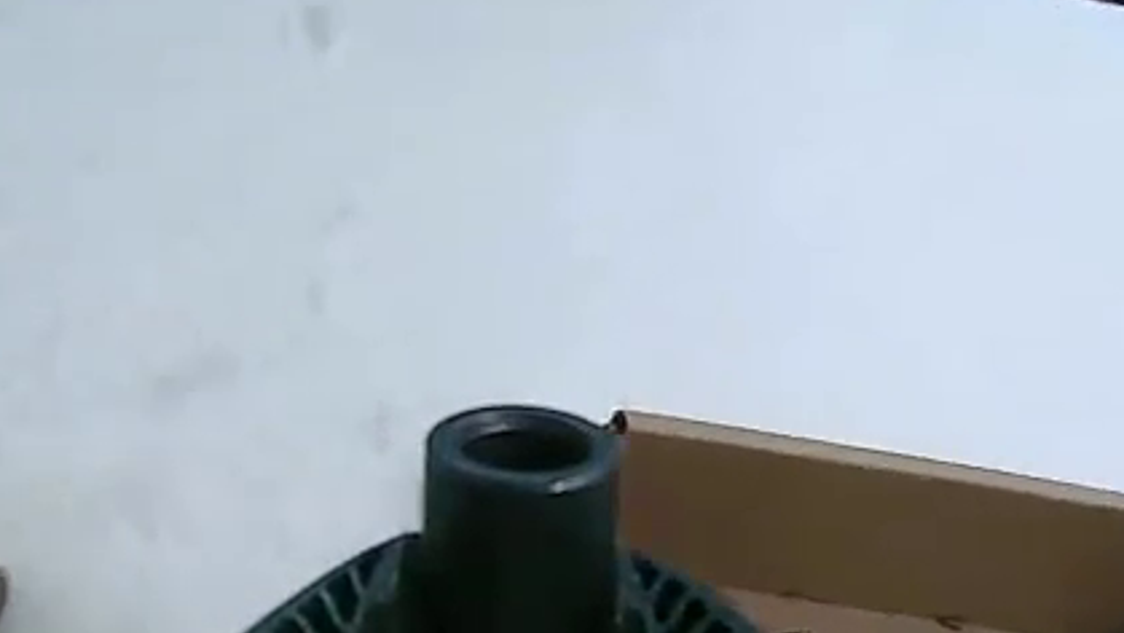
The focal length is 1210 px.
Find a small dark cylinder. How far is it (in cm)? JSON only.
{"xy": [511, 580], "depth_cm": 12.5}
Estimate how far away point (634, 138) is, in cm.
38.9
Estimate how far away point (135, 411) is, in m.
0.281
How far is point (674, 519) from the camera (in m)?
0.272
